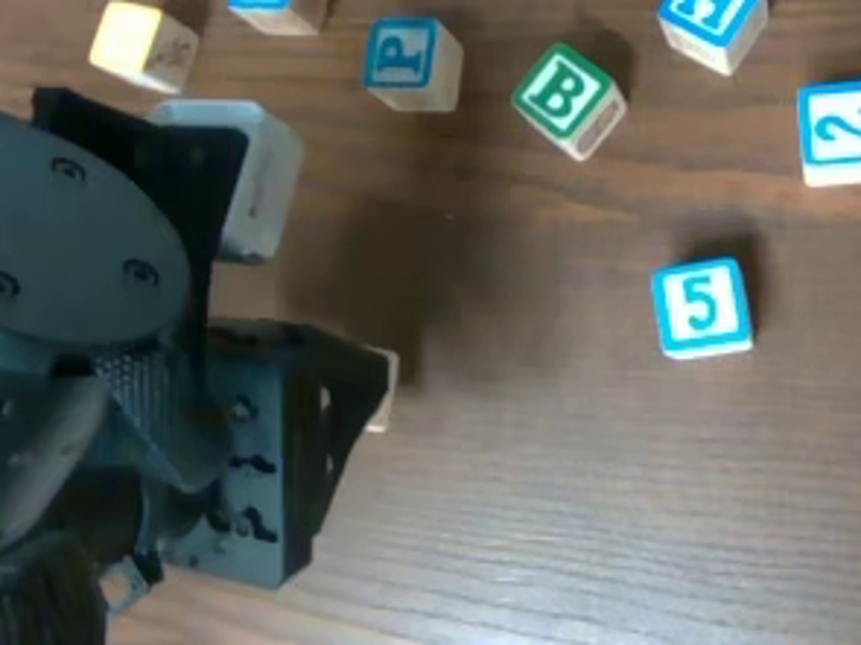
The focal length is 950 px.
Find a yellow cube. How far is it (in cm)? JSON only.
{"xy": [141, 51], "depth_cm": 41.6}
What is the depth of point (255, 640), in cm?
38.2
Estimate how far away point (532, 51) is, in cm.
40.1
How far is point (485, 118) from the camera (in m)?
0.400
